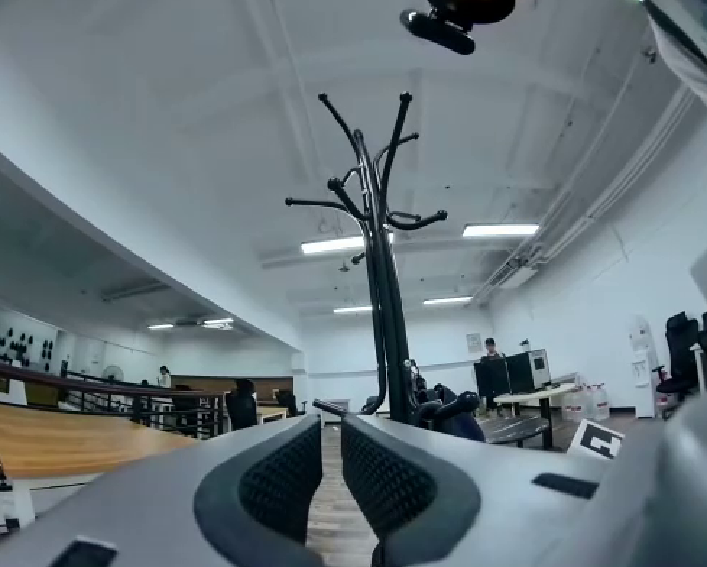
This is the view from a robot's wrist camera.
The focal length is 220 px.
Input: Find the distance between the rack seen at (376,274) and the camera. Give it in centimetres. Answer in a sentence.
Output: Relative to the camera, the rack seen at (376,274) sits at a depth of 38 centimetres.
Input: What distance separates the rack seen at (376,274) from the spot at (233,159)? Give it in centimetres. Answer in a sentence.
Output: In the real scene, the rack seen at (376,274) and the spot at (233,159) are separated by 305 centimetres, point to point.
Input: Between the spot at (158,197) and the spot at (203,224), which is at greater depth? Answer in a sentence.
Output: Of the two, the spot at (158,197) and the spot at (203,224), the farther is the spot at (203,224).
